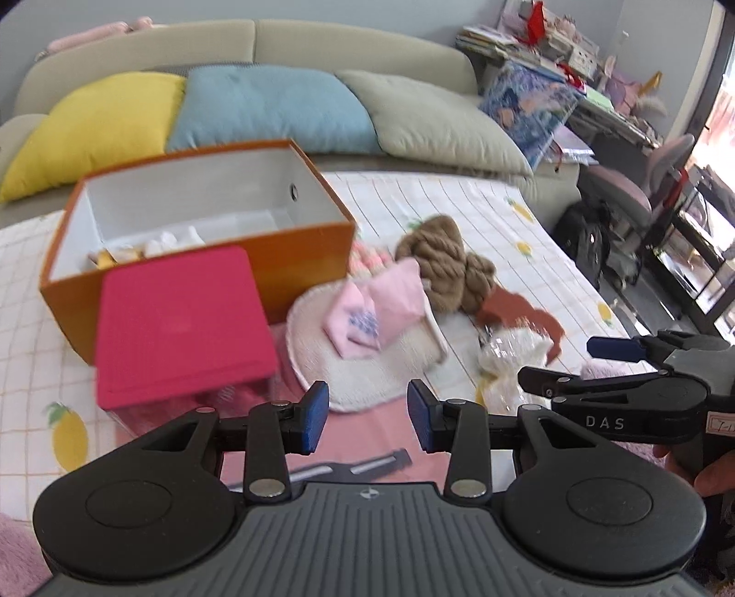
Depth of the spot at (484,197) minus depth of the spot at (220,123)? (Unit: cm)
Around 15.9 cm
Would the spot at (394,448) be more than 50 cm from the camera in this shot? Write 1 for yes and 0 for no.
0
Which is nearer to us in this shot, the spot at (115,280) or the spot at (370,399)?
The spot at (115,280)
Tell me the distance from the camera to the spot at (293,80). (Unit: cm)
Around 62.4 cm
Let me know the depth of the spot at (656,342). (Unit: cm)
Around 18.0 cm
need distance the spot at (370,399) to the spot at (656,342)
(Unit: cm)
Around 24.8 cm
